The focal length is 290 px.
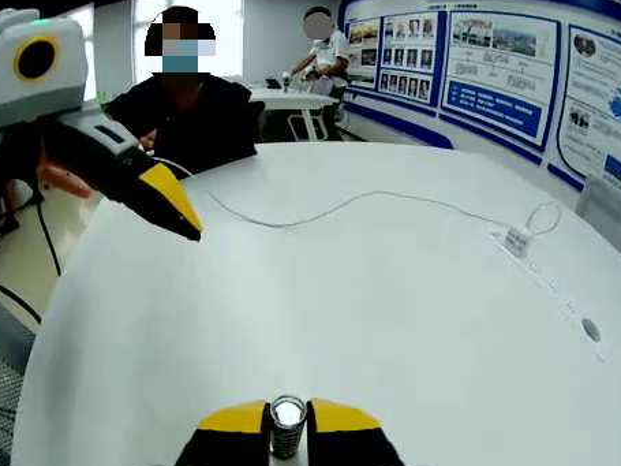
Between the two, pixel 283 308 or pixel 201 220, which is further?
pixel 201 220

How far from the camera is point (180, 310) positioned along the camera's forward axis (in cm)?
21.9

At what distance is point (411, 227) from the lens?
14.67 inches

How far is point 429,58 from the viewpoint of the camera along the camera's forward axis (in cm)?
237.0

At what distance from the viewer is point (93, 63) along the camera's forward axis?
2892mm

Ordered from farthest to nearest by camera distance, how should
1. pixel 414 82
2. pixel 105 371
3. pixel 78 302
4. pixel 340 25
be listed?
1. pixel 340 25
2. pixel 414 82
3. pixel 78 302
4. pixel 105 371

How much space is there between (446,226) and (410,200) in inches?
3.25

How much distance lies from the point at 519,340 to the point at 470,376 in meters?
0.084

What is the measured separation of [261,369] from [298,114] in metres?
2.306

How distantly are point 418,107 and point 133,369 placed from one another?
323.1 cm

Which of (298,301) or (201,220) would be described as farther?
(201,220)

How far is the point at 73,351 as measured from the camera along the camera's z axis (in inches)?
6.34

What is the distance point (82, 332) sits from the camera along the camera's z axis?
0.590 ft

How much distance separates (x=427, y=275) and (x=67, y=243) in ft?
7.508

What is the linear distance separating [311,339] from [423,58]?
10.412ft

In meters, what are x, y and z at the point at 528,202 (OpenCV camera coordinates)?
(0.544, -0.092, 0.565)

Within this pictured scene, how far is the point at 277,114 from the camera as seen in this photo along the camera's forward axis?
7.486 ft

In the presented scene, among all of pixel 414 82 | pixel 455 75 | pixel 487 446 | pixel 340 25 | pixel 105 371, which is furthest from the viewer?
pixel 340 25

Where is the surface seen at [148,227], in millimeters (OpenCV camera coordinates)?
(-208, -12, 330)

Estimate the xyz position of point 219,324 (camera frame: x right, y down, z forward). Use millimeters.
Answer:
(-72, 72, 211)

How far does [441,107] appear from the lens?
7.955 feet

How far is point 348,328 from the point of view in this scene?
0.721 ft

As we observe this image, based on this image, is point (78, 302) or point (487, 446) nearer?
point (487, 446)
